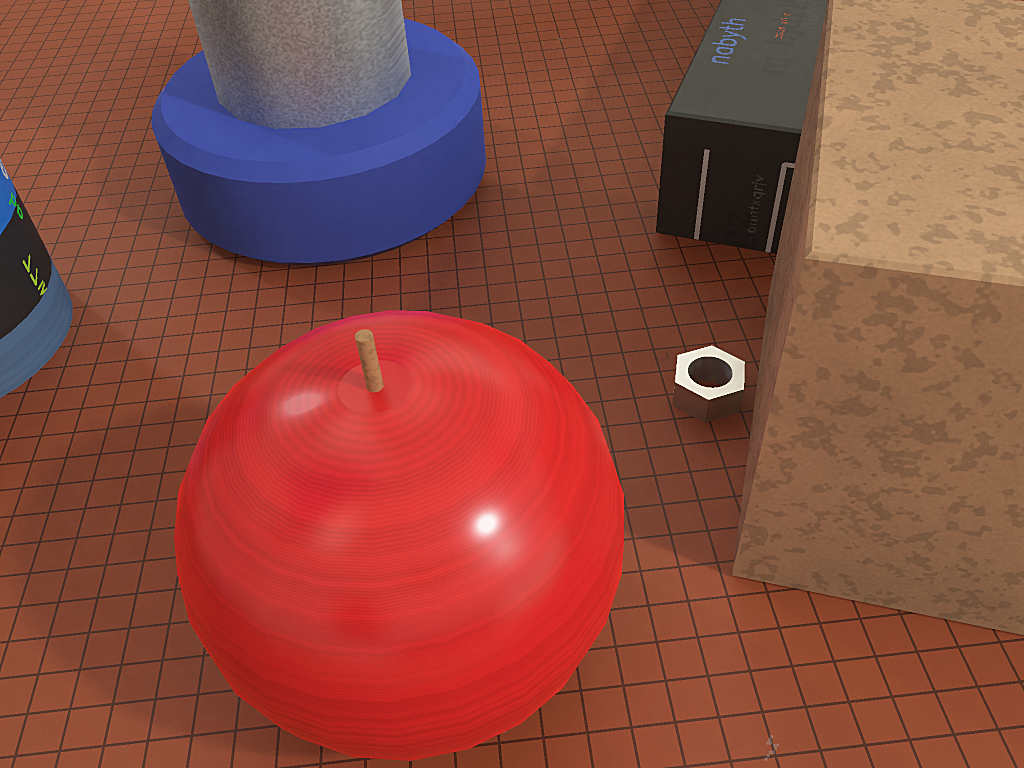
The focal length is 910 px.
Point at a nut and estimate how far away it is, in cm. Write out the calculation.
Location: (712, 371)
Opposite edges: (675, 381), (743, 387)
Apparent size = sqrt((743 - 675)**2 + (387 - 381)**2) = 68 px
Physical size ~ 1.6 cm
Distance = focal length * physical size / apparent size = 910 * 1.6 / 68 = 21.4 cm
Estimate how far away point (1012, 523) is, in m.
0.156
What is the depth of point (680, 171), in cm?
25.3
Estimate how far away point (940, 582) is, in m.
0.172
